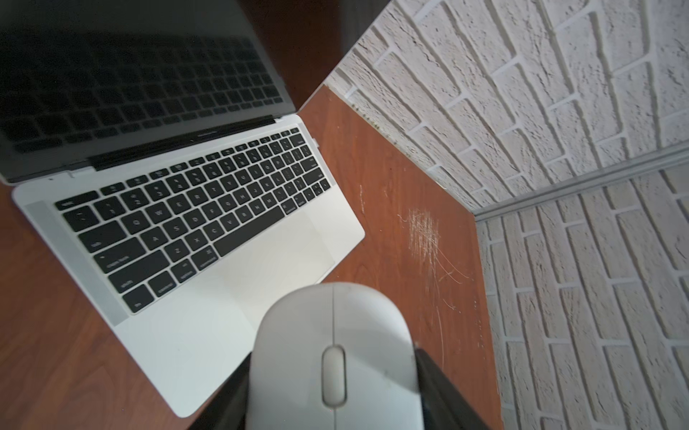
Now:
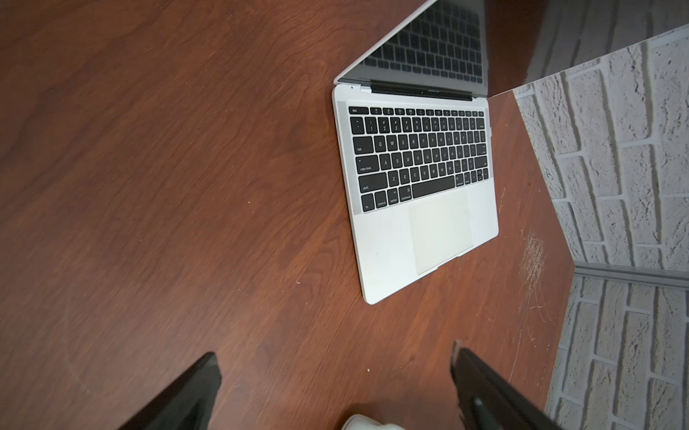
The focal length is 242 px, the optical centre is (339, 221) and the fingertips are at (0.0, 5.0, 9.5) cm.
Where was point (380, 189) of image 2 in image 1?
[157, 273]
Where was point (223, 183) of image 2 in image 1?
out of view
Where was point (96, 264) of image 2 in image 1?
out of view
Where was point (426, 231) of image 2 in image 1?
[256, 280]
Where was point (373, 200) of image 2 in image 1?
[148, 290]
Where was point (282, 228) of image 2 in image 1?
out of view
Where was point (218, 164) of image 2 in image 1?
out of view
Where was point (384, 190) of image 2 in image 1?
[165, 270]
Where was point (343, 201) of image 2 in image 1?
[96, 315]
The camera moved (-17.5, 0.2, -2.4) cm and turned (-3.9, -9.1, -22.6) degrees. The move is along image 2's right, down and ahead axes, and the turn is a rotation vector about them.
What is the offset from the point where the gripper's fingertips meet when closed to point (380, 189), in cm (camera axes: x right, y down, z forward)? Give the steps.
In image 1: (157, 273)
Lens distortion: small
Without the rotation = (157, 273) rotated by (3.9, 9.1, 22.6) degrees = (209, 193)
Parallax in x = 209 - 380 = -171 px
Pixels from centre = 209 - 339 = -130 px
Depth = (focal length * move right - pixels from centre * move ahead) / parallax = (242 * (-17.5) - (-130) * (-2.4)) / (-171) = (-4235 - 312) / (-171) = -4547 / (-171) = 26.6 cm
Right of the camera ~ 4.6 cm
Down from the camera ~ -3.3 cm
From the fingertips = (right, down, depth) - fingertips = (4.6, -3.3, 26.6) - (0.0, 5.0, 9.5) = (4.6, -8.3, 17.1) cm
Would closing now pinch that exact spot? no
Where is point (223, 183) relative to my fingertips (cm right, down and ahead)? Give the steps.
In image 1: out of view, so can't triangulate
Depth by eye ~ 18.6 cm
Right of the camera ~ -8.9 cm
Down from the camera ~ -2.7 cm
From the fingertips = (right, down, depth) - fingertips = (-8.9, -2.7, 18.6) - (0.0, 5.0, 9.5) = (-8.9, -7.7, 9.1) cm
Would closing now pinch that exact spot? no
